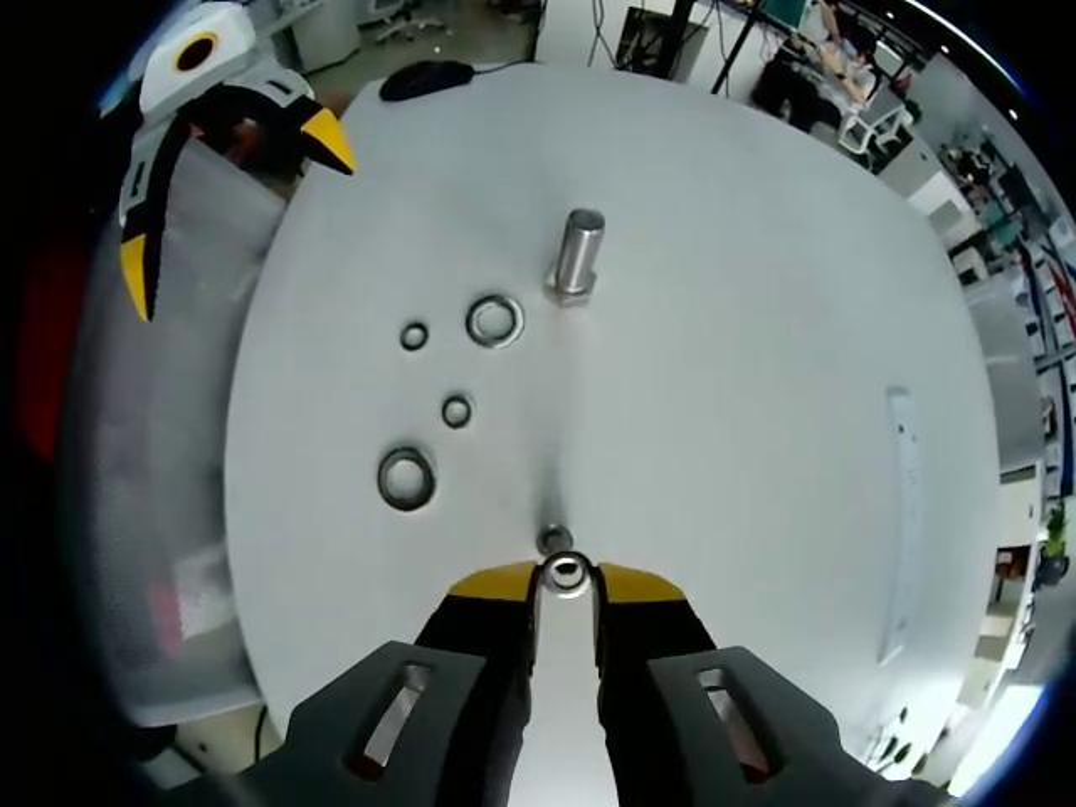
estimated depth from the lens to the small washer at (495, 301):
21.0 cm
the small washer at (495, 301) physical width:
3.4 cm
